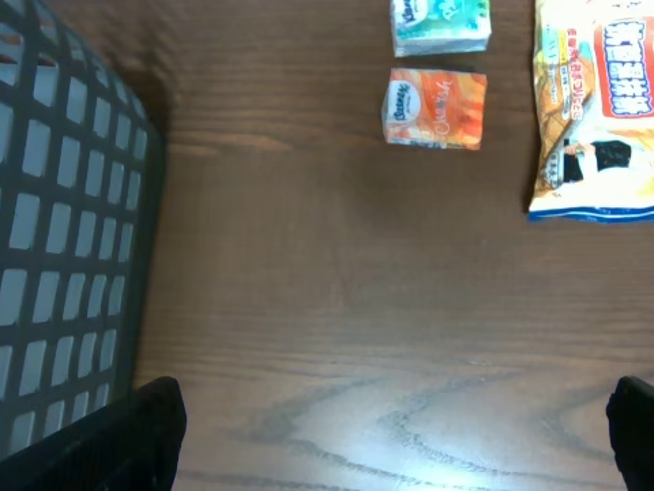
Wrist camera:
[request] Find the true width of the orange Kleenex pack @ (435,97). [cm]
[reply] approximately 7.3 centimeters
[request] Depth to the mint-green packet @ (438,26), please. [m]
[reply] approximately 0.329 meters
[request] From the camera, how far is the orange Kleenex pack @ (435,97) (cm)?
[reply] approximately 32.5 centimeters
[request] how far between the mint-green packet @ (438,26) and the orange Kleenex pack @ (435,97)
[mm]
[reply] approximately 55 millimeters
